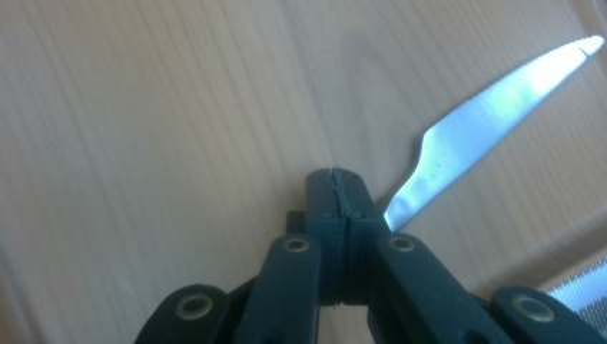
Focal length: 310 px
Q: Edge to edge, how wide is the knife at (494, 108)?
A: 2.1 cm
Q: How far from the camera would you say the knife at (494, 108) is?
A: 13.0 cm
